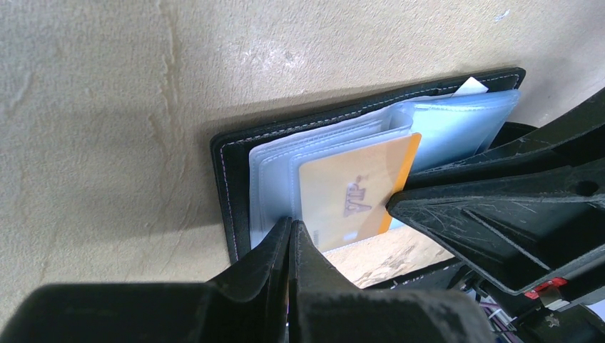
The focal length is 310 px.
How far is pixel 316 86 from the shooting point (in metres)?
0.112

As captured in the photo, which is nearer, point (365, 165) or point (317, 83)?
point (317, 83)

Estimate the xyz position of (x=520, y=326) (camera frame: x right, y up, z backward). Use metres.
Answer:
(0.276, -0.197, -0.393)

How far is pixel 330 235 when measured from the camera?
167 mm

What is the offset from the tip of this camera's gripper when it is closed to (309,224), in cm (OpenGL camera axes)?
(0.9, 0.0, -0.4)

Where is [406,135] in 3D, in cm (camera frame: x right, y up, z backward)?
(4.4, 1.7, -13.5)

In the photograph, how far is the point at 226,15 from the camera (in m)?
0.083

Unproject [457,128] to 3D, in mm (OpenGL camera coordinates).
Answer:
(75, 23, -152)

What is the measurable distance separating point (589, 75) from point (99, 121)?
0.908 ft

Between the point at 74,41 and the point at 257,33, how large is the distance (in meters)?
0.045

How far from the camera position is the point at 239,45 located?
0.295ft

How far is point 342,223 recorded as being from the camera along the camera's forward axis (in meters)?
0.163

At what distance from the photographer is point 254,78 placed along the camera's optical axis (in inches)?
3.91

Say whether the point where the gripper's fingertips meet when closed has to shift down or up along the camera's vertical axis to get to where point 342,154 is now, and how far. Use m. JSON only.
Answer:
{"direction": "up", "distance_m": 0.032}

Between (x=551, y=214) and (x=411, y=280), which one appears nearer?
(x=551, y=214)

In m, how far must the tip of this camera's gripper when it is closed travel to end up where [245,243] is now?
0.023

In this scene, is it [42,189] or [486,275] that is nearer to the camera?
[42,189]

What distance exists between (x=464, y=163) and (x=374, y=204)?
0.054 metres

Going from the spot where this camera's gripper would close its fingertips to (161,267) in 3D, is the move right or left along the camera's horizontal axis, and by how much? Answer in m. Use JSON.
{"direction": "left", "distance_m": 0.060}

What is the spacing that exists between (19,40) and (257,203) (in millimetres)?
85

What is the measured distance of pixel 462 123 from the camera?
5.94 inches

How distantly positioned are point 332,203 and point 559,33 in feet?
0.477

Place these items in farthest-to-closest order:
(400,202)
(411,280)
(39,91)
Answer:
(411,280), (400,202), (39,91)

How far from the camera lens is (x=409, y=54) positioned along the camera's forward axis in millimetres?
121

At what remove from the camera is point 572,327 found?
1.186ft

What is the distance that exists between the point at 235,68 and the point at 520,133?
0.173 m

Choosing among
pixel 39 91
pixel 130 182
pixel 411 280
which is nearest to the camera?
pixel 39 91
